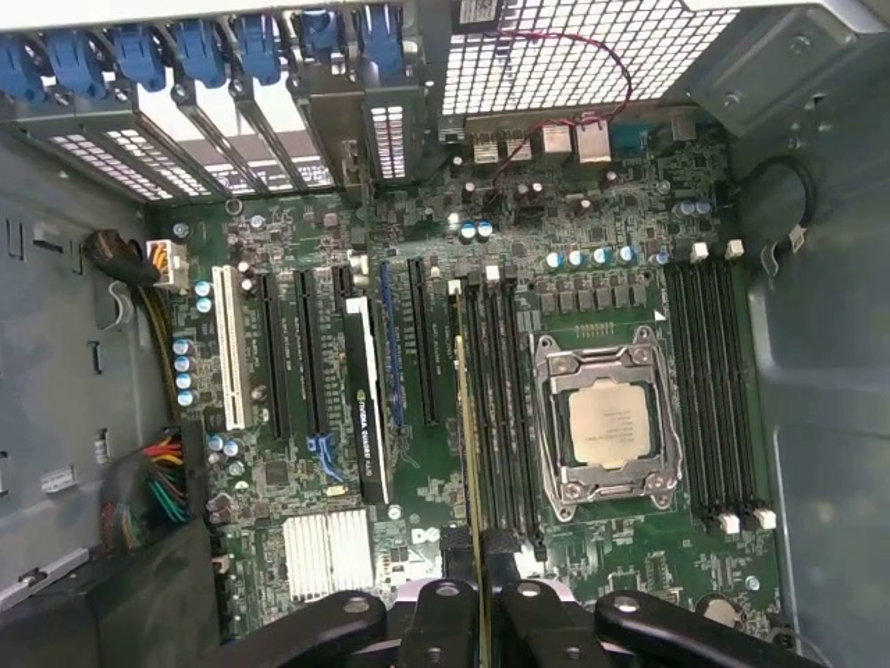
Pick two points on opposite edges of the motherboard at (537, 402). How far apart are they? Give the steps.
Actual size ≈ 30.5 cm
Edges: (205, 444), (754, 375)
Apparent size = √((754 - 205)² + (444 - 375)²) = 553 px
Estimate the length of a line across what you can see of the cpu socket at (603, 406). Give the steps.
Actual size ≈ 8.3 cm
Edges: (596, 348), (615, 499)
Apparent size = √((615 - 596)² + (499 - 348)²) = 152 px
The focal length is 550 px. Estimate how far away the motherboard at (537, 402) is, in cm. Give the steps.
Distance from the camera = focal length × actual size / apparent size = 550 × 30.5 / 553 = 30.3 cm
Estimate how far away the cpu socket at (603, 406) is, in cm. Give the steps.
Distance from the camera = focal length × actual size / apparent size = 550 × 8.3 / 152 = 30.0 cm
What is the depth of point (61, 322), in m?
0.217
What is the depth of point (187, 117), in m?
0.204
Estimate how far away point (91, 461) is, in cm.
22.6
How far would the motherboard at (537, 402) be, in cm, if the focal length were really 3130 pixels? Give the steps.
Distance from the camera = focal length × actual size / apparent size = 3130 × 30.5 / 553 = 172.6 cm
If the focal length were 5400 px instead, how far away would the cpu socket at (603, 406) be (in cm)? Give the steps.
Distance from the camera = focal length × actual size / apparent size = 5400 × 8.3 / 152 = 294.9 cm
